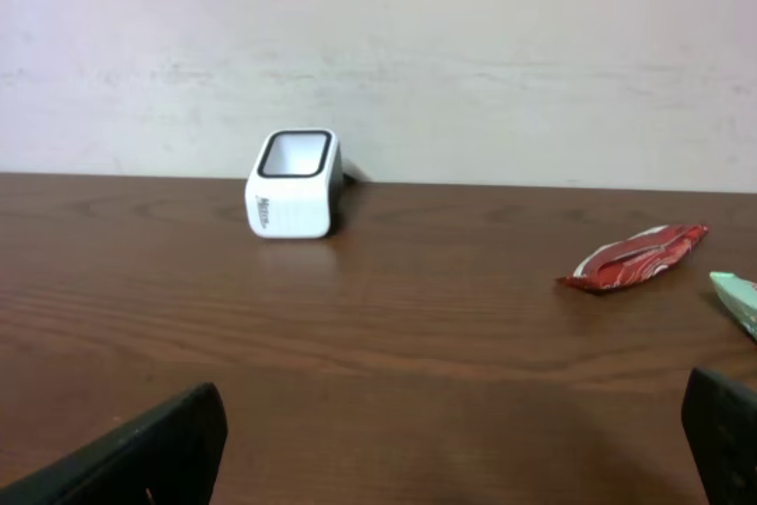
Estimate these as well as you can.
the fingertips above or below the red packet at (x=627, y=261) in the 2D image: below
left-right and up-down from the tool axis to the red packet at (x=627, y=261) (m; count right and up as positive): (0.160, -0.105)
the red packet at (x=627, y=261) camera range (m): 0.403
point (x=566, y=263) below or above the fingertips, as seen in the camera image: above
